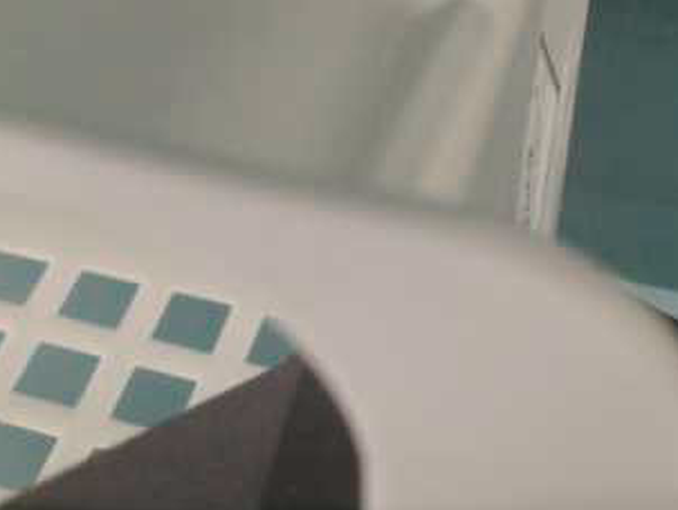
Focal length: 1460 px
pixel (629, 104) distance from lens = 9.6 in.
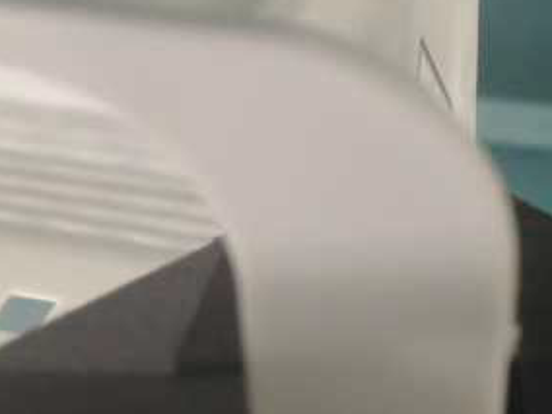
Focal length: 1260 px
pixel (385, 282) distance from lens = 3.5 in.
